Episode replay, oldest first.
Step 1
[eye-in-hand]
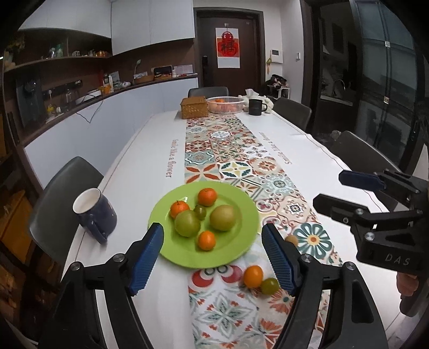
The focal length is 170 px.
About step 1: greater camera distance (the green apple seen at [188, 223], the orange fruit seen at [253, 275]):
the green apple
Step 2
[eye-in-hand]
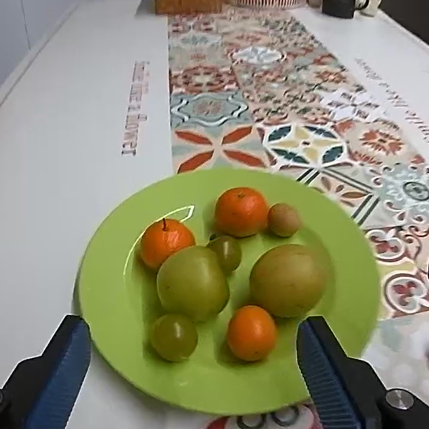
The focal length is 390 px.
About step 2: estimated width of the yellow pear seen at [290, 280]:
49 mm
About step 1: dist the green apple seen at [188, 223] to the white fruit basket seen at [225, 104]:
852 mm
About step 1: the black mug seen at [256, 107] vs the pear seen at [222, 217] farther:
the black mug
